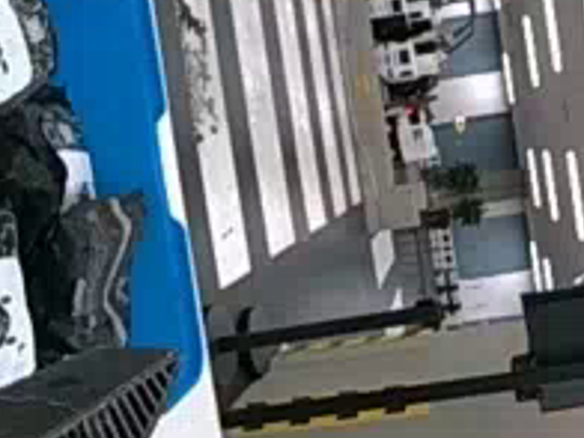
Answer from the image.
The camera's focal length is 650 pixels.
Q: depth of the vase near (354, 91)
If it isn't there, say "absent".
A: absent
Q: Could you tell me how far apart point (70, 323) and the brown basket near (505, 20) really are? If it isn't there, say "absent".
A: absent
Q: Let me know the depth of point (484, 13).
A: 10.28 m.
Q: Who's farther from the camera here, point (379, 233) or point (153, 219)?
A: Point (379, 233).
